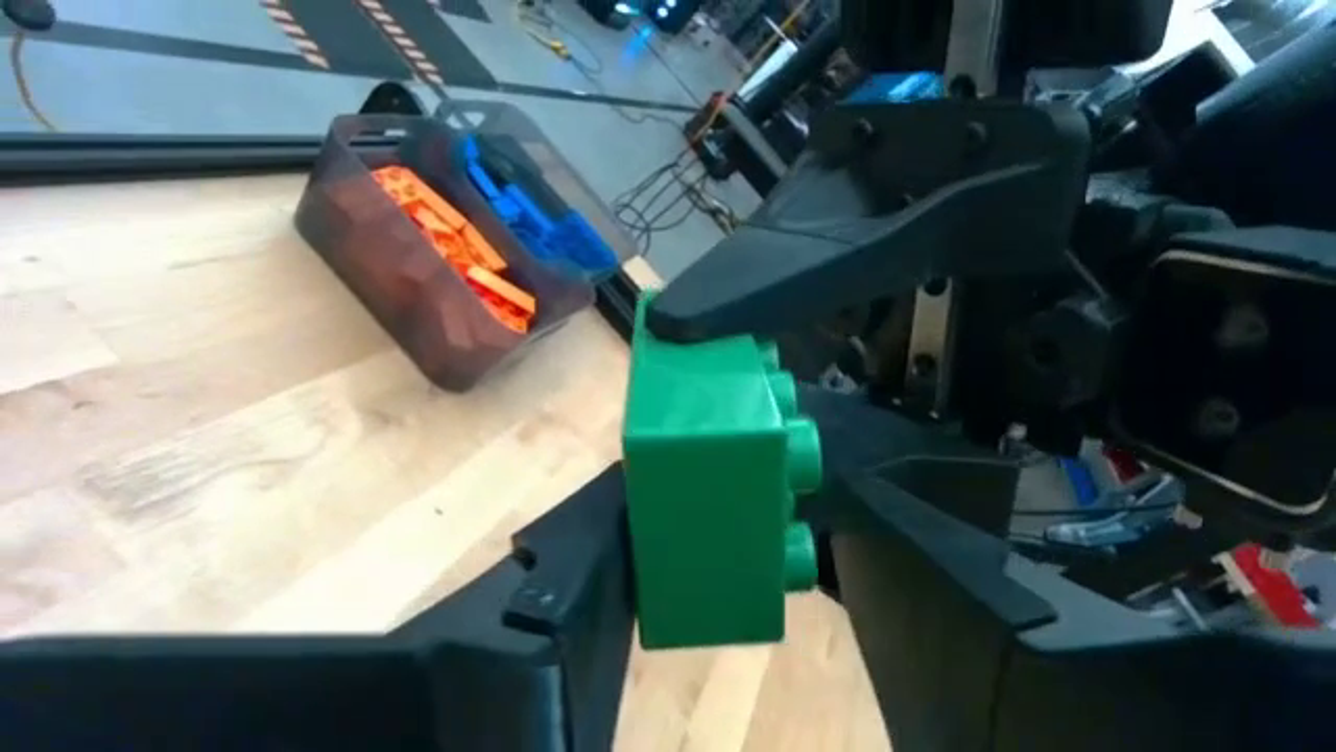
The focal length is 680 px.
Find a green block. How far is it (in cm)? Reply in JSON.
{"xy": [721, 445], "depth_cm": 8.0}
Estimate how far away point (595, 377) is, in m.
0.636
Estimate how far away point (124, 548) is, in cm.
29.3
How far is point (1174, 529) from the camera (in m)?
0.593
